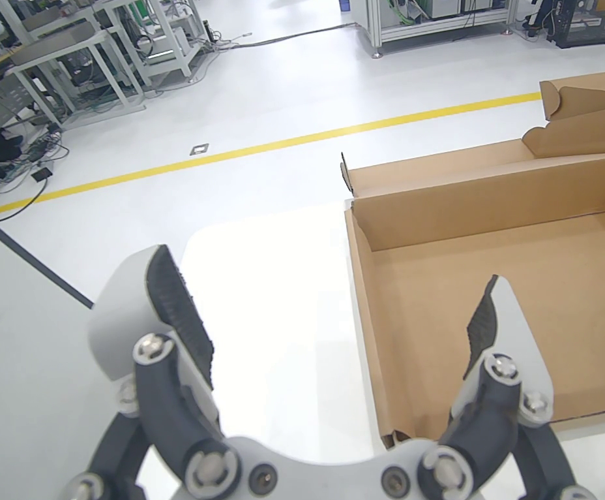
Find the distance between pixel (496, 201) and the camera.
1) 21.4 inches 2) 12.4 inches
2

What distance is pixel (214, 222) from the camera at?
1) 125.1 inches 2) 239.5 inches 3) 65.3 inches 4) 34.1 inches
3

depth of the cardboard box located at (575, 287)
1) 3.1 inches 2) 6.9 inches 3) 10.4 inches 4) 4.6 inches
3

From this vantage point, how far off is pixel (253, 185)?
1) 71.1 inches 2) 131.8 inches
1

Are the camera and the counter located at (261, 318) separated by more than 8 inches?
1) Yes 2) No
1

